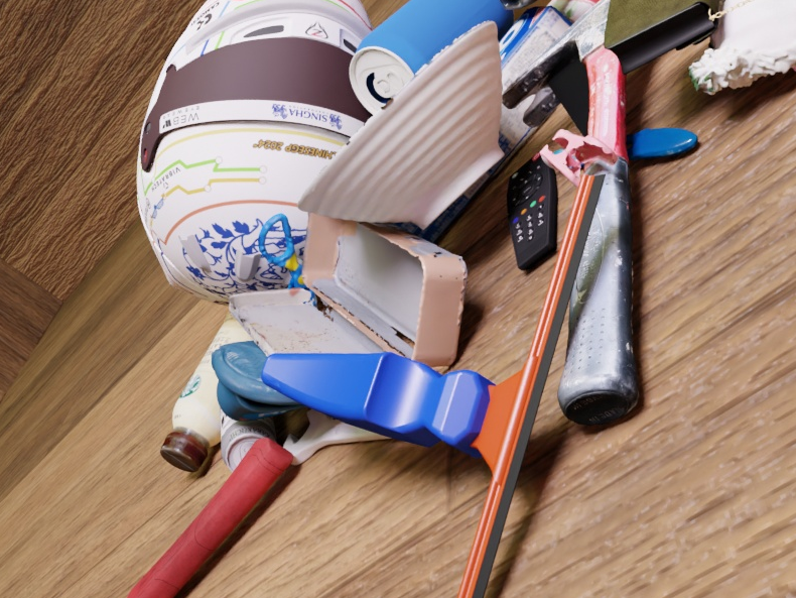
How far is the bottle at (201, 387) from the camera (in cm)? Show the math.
Edge pixels: (229, 314), (182, 470)
Actual size parallel to the image plane ≈ 15.3 cm
Size in pixels = √((229 − 182)² + (470 − 314)²) = 163 px
Focal length ≈ 920 px
Distance from the camera = focal length × actual size ÷ size in pixels = 920 × 15.3 ÷ 163 = 86.4 cm
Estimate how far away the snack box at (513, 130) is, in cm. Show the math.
Edge pixels: (558, 10), (428, 241)
Actual size parallel to the image plane ≈ 21.2 cm
Size in pixels = √((558 − 428)² + (241 − 10)²) = 265 px
Distance from the camera = focal length × actual size ÷ size in pixels = 920 × 21.2 ÷ 265 = 73.6 cm
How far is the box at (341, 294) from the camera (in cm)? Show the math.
Edge pixels: (228, 301), (461, 321)
Actual size parallel to the image plane ≈ 16.4 cm
Size in pixels = √((461 − 228)² + (321 − 301)²) = 234 px
Distance from the camera = focal length × actual size ÷ size in pixels = 920 × 16.4 ÷ 234 = 64.5 cm
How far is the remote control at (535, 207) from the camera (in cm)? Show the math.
Edge pixels: (532, 158), (532, 268)
Actual size parallel to the image plane ≈ 7.3 cm
Size in pixels = 268 − 158 = 110 px
Distance from the camera = focal length × actual size ÷ size in pixels = 920 × 7.3 ÷ 110 = 61.1 cm
